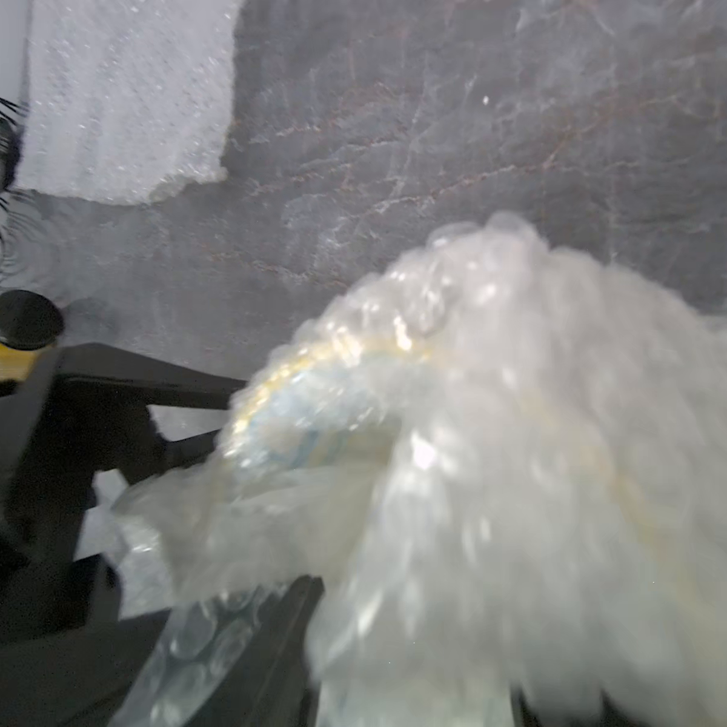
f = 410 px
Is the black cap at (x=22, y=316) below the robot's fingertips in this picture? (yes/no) No.
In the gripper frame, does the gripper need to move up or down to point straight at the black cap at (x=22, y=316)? Down.
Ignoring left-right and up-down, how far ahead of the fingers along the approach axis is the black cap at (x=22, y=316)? 22.8 cm.
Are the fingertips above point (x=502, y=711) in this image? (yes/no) Yes.
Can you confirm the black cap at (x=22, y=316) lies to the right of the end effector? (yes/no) No.
